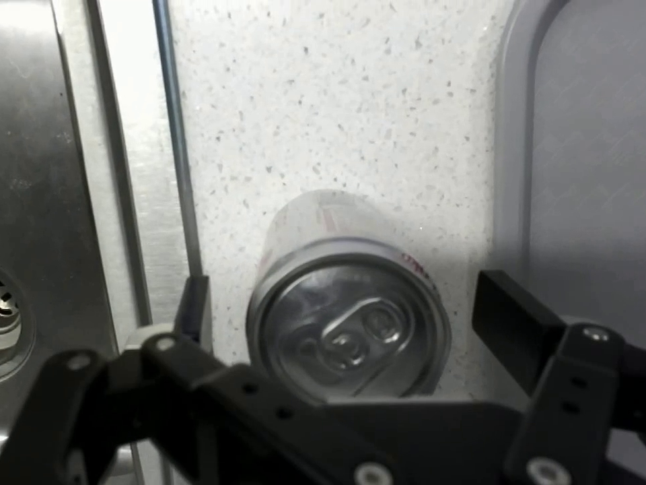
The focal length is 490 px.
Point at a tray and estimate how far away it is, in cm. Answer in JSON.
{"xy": [585, 133], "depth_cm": 21.5}
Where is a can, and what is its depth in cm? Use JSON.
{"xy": [346, 314], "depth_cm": 13.8}
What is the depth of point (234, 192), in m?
0.234
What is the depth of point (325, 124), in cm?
22.5
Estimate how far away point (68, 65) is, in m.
0.225
